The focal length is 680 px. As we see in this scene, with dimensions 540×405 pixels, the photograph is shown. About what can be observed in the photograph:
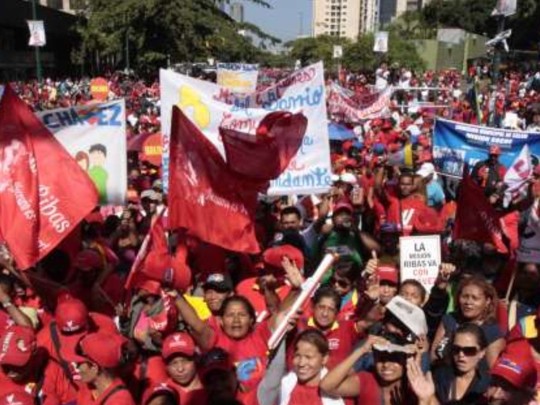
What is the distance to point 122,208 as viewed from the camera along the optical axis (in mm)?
7423

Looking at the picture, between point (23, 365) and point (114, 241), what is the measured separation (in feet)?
9.10

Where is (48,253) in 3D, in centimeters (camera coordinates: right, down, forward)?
(-170, 39, 522)

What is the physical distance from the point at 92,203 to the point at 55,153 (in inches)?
18.4

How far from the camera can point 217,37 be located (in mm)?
38701

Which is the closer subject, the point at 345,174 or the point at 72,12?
the point at 345,174

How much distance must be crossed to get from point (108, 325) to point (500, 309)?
2539 mm

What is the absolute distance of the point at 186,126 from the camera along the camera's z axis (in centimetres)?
486

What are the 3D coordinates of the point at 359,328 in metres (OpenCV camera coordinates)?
(0.59, 0.83, 4.48)

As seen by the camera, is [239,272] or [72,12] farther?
[72,12]

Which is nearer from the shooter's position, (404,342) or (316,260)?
(404,342)

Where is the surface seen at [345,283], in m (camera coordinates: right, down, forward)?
(0.56, 0.60, 5.04)

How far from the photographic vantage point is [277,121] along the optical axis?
18.9 feet

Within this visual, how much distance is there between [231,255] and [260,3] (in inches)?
1401

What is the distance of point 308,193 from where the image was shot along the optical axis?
661 centimetres

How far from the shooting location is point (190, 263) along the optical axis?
5419 millimetres

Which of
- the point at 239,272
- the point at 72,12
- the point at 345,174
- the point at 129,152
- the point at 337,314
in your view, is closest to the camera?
the point at 337,314

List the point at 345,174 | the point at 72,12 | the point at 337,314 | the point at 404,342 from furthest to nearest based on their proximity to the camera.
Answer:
the point at 72,12, the point at 345,174, the point at 337,314, the point at 404,342

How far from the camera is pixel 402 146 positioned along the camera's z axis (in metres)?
10.7

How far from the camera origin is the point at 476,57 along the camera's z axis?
5039cm

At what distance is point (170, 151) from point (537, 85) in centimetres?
1132

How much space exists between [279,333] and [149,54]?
3508 cm

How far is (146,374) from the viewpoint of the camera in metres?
3.88
